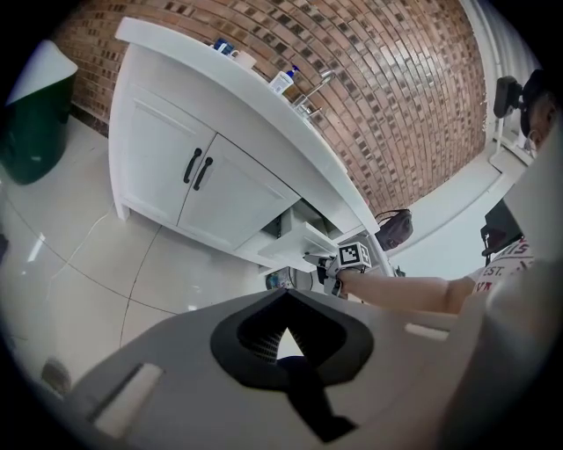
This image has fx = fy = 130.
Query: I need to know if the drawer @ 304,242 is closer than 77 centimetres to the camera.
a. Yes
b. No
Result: a
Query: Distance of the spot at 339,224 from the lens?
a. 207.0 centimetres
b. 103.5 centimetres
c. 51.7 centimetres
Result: c
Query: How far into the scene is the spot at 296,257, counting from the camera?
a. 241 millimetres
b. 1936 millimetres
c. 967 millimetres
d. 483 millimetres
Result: d
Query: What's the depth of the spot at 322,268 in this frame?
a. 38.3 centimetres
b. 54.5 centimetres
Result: a
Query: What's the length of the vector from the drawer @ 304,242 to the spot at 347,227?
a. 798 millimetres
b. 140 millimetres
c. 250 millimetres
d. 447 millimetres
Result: c
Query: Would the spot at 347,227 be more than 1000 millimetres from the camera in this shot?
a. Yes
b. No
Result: b
